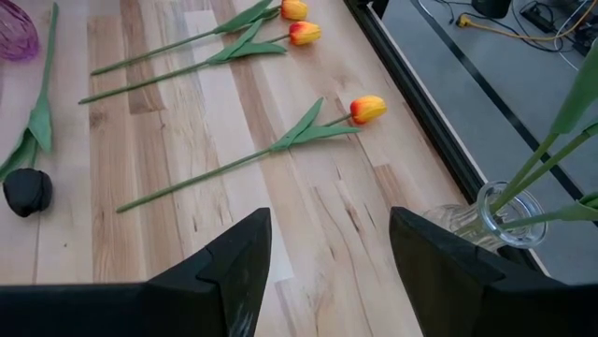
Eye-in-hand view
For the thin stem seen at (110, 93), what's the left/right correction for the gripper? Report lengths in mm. 247 left
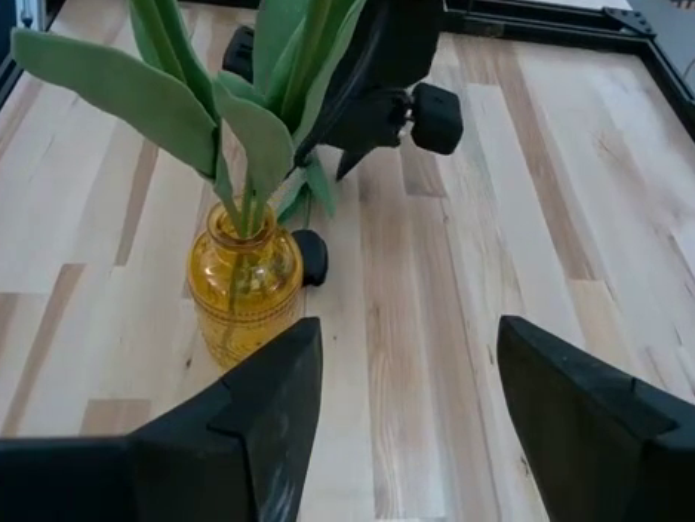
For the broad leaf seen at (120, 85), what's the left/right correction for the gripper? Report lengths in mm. 64 left
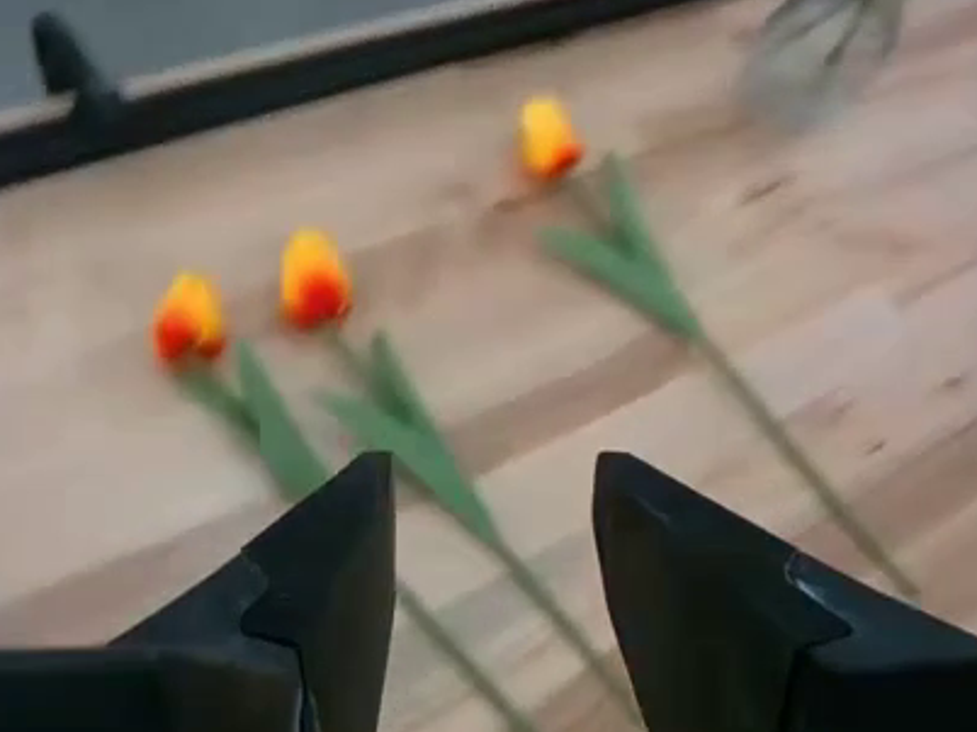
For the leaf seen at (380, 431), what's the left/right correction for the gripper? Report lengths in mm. 31 left
